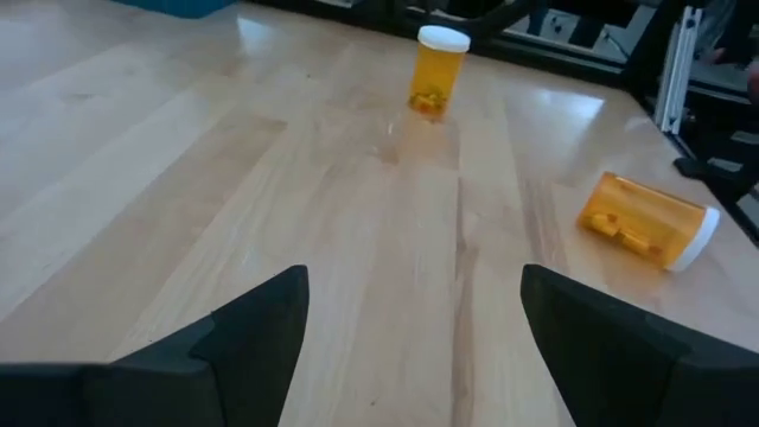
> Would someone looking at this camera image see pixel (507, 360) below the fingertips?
yes
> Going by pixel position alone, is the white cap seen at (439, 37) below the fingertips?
no
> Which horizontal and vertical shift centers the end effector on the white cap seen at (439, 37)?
1.4 inches to the right / 3.4 inches up
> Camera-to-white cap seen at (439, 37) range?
~12.6 inches
